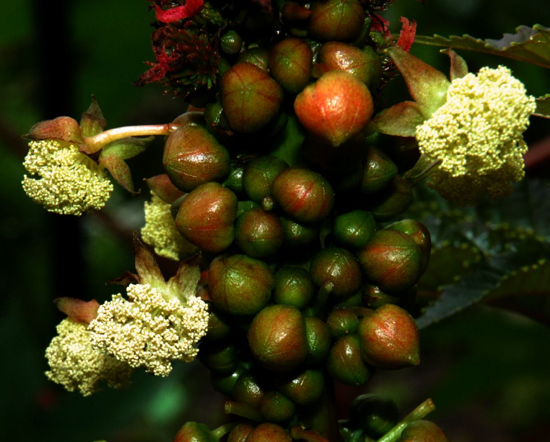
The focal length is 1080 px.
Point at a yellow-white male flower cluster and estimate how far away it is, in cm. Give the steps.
Position in the image: (478, 135)
Opposite edges: (454, 199), (503, 67)
Span in pixels = √((503 − 454)² + (199 − 67)²) = 141 px
Actual span ≈ 1.9 cm
Distance from the camera = focal length × actual span / span in pixels = 1080 × 1.9 / 141 = 14.6 cm
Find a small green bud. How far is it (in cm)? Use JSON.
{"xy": [278, 338], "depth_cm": 14.6}
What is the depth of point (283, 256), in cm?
16.0
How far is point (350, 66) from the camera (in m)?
0.148
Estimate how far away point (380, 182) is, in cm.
15.5
